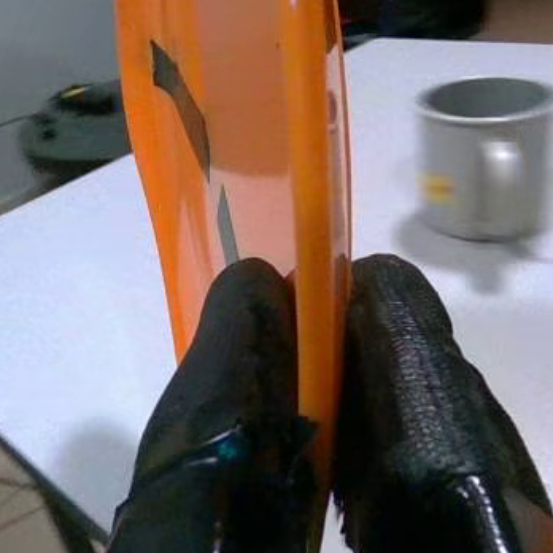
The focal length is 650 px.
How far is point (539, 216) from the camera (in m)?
0.390
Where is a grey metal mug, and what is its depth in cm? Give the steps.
Location: (487, 156)
Opposite edges: (417, 159), (552, 159)
Size in the image = 552 - 417 = 135 px
True size ≈ 7.6 cm
Depth = focal length * true size / size in the image = 650 * 7.6 / 135 = 36.6 cm
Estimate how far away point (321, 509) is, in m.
0.067
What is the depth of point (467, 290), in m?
0.353
